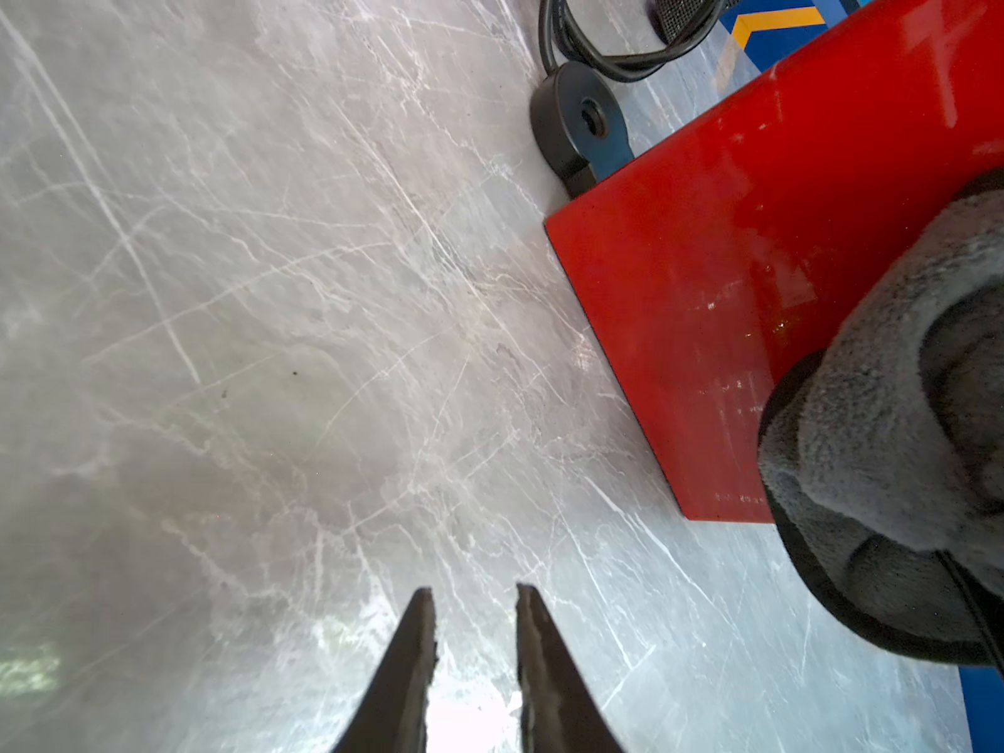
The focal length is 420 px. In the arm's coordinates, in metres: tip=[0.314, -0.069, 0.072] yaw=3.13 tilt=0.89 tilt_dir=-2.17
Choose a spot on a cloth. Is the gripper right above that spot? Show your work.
Cloth: pixel (965, 404)
Spot straight below the gripper: (379, 566)
Error right in the picture ≈ 0.106 m
Error up in the picture ≈ 0.044 m
Picture right, in the arm's axes = (cos(yaw), sin(yaw)) = (cos(3.13), sin(3.13)) = (-1.000, 0.012)
Picture up, in the arm's axes = (-sin(yaw), cos(yaw)) = (-0.012, -1.000)
Move = error right * picture right + error up * picture up = 0.106 * (-1.000, 0.012) + 0.044 * (-0.012, -1.000) = (-0.107, -0.043) m
Target = tip + move = (0.314, -0.069) + (-0.107, -0.043) = (0.207, -0.112) m
Length of the move = sqrt((-0.107)^2 + (-0.043)^2) = 0.115 m
Lined up (within 0.02 m)? 0.115 >= 0.02, so no
